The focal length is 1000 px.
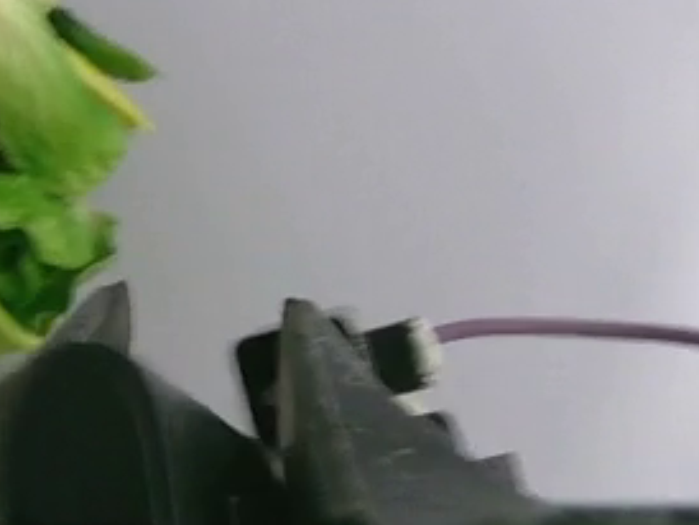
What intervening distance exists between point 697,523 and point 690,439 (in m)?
0.810

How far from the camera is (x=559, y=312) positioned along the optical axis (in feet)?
2.714

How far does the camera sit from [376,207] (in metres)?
0.858

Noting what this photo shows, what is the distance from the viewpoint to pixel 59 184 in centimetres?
63.5

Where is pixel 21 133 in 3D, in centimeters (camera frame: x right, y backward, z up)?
(-20.7, -61.0, 8.1)

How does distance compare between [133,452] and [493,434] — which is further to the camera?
[493,434]

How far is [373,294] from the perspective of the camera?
849mm

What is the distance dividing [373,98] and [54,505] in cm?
80.7

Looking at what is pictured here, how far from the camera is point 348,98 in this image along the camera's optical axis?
873mm

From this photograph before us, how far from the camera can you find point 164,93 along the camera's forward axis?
2.952 feet

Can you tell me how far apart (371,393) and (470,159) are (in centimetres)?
75.7

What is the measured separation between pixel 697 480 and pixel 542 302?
0.174 metres

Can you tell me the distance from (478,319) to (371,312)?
0.088 meters

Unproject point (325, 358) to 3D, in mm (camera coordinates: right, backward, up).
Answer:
(-3, -116, -11)

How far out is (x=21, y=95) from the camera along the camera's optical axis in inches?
23.44

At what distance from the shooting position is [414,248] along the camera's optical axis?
2.787 feet

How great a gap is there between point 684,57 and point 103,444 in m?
0.824

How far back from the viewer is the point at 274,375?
1.060 feet

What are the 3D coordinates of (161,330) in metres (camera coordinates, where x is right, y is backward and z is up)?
(-0.166, -0.872, -0.059)
